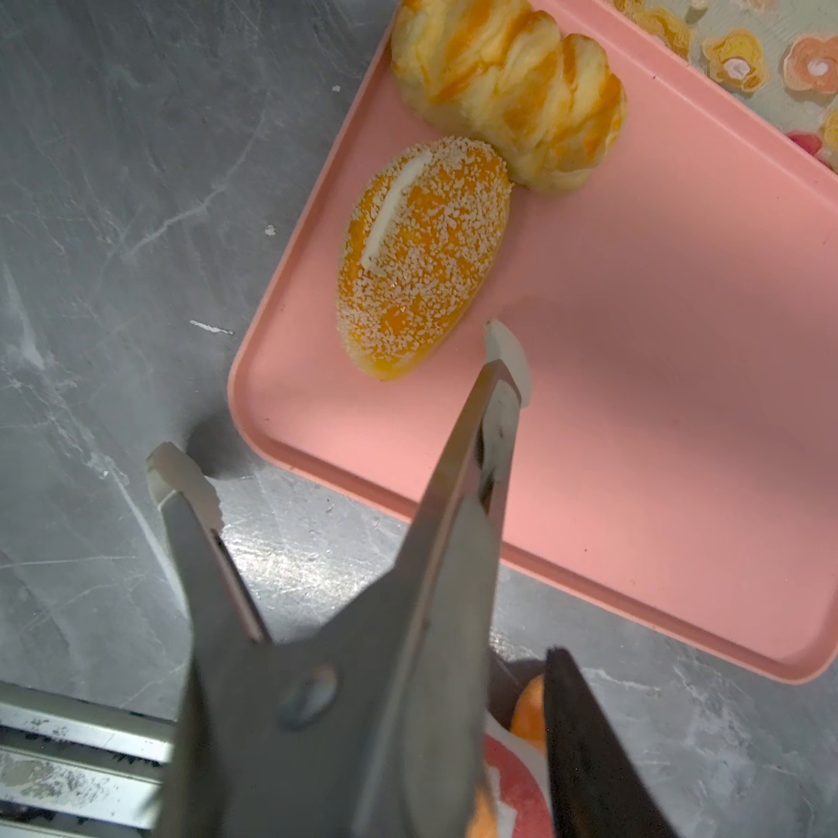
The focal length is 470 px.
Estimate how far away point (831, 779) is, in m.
0.313
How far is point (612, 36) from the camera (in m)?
0.253
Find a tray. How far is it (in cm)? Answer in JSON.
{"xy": [733, 318], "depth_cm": 27.9}
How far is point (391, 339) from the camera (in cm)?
20.0
